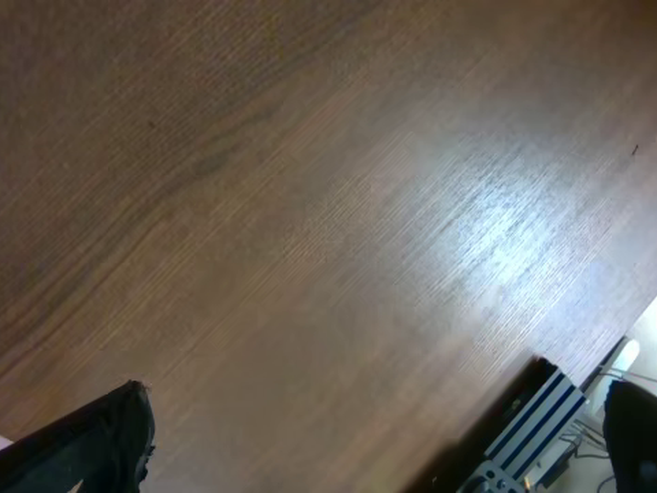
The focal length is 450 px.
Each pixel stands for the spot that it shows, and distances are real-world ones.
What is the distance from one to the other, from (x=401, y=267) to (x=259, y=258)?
112 mm

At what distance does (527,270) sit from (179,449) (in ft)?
1.047

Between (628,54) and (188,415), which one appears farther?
(628,54)

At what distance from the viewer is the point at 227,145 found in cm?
30.2

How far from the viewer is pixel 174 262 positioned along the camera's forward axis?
31.0 cm

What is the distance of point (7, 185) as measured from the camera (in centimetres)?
27.8

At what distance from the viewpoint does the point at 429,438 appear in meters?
0.395

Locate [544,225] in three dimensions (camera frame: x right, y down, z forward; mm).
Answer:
(192, -19, 379)

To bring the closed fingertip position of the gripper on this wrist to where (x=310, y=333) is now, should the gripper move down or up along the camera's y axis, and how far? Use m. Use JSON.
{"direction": "down", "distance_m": 0.032}

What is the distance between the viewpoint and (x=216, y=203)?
0.308m

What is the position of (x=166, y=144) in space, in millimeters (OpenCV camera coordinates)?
(-103, -65, 293)

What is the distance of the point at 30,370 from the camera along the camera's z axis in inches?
11.92

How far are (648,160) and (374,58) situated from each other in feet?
0.940

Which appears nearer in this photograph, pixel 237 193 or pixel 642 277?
pixel 237 193

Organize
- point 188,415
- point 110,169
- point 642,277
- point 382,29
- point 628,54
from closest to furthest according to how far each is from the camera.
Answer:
point 110,169 < point 382,29 < point 188,415 < point 628,54 < point 642,277

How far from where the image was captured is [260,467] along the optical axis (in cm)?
35.8

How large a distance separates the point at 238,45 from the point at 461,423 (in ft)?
1.187

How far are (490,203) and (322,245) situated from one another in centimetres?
14.7

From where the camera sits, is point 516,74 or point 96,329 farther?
point 516,74

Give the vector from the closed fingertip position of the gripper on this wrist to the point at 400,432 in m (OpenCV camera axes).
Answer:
(0.055, 0.129, 0.291)

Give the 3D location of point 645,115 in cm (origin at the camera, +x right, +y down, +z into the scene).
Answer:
(29.2, -12.1, 38.2)

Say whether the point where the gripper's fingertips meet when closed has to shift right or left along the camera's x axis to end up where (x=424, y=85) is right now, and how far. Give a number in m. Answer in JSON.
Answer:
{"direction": "right", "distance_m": 0.064}

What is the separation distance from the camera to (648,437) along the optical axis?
2.93 inches

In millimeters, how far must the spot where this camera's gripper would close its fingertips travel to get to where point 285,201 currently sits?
237

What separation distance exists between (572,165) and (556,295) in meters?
0.120

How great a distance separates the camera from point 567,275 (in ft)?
1.302

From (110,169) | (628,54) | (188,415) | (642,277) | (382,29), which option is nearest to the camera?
(110,169)
